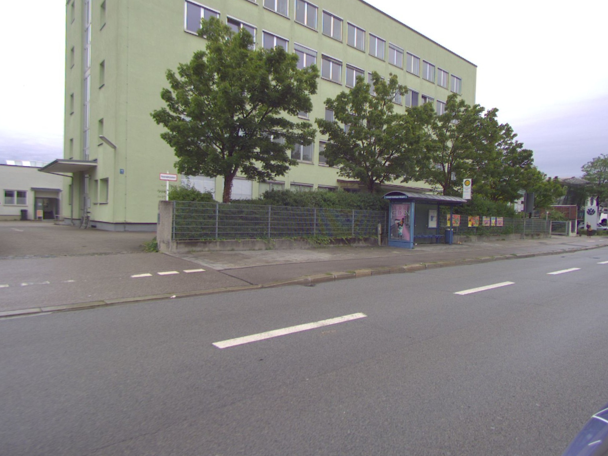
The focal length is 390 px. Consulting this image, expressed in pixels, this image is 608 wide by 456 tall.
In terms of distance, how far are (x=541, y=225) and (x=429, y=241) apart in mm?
21210

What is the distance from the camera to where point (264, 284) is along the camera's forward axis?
9316mm

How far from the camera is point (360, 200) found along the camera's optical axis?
759 inches

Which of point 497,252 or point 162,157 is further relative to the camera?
point 162,157

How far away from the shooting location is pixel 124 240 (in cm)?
1523

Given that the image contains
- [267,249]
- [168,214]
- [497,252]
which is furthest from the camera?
[497,252]

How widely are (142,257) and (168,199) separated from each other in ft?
7.24

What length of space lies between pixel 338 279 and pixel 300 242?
573 cm

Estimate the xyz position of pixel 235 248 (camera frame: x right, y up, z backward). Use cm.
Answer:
(-249, -71, -1425)

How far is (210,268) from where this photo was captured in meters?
10.4

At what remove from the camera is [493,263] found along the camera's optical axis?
15.4m

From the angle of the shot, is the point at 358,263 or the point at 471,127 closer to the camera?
the point at 358,263

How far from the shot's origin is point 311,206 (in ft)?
55.4

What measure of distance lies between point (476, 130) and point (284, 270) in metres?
18.2

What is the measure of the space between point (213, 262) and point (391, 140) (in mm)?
13038

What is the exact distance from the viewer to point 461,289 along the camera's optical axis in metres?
9.25

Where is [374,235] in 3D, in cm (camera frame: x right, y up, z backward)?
(347, -36, -1969)

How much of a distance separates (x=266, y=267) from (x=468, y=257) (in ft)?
30.2

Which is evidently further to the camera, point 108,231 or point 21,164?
point 21,164

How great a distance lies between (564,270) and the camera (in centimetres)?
1308

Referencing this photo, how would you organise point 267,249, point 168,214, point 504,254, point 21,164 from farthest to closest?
point 21,164 → point 504,254 → point 267,249 → point 168,214

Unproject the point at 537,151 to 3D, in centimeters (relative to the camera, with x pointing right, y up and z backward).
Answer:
(1737, 546, -2986)

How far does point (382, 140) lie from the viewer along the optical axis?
1917cm
